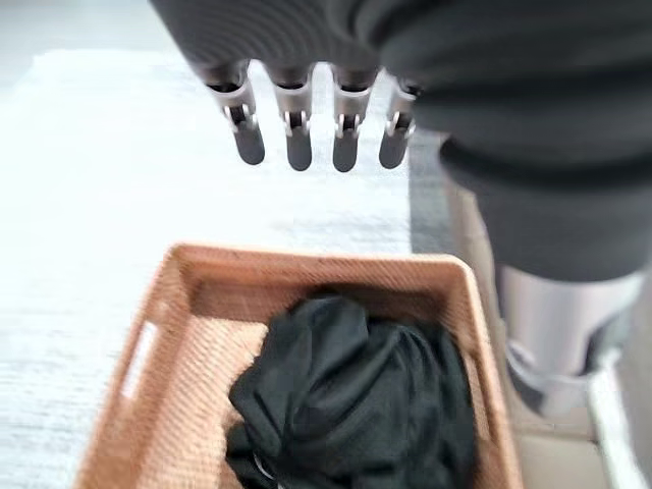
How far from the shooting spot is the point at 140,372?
346mm

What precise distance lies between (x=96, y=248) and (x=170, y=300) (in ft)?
0.946

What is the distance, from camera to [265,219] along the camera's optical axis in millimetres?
594

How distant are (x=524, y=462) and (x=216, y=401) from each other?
13.67 inches

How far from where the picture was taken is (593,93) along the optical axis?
0.051 meters

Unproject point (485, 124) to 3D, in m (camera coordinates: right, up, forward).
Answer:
(0.031, 0.028, 0.065)

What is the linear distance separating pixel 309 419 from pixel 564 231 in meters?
0.262

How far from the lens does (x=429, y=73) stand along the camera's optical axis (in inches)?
2.50

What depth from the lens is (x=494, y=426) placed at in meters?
0.296

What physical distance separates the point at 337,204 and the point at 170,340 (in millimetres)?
367

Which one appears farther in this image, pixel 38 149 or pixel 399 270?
pixel 38 149

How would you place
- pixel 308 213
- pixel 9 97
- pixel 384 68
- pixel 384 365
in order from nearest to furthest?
pixel 384 68 < pixel 384 365 < pixel 308 213 < pixel 9 97

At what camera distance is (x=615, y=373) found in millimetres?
338

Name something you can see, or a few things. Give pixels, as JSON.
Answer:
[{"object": "basket", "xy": [159, 341]}, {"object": "black clothing", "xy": [350, 402]}]

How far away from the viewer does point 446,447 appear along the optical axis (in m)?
0.291

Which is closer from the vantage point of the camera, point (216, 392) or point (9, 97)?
point (216, 392)

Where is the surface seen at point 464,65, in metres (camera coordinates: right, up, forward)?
(0.024, 0.036, 0.058)

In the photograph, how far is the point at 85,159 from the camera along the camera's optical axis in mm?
688
